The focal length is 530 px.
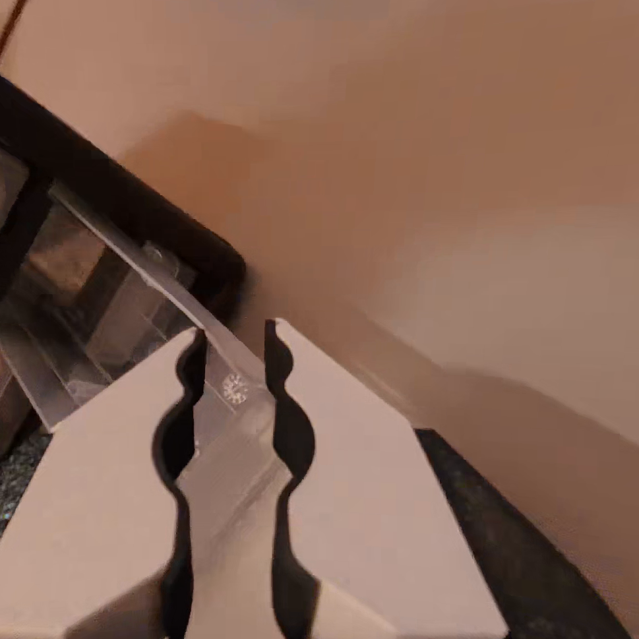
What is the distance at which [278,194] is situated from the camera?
0.271 meters

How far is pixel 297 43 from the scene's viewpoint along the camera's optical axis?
294mm

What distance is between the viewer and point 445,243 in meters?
0.228

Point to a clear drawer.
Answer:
(72, 376)

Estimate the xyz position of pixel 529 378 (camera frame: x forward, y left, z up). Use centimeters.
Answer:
(19.9, -7.1, -2.2)

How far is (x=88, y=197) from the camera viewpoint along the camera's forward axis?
0.583ft

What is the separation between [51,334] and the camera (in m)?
0.198

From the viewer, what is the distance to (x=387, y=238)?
239 millimetres

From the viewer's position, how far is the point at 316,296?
24.4cm

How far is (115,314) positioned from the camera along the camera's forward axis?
212 millimetres

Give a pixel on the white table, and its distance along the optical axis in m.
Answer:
(489, 161), 0.232 m
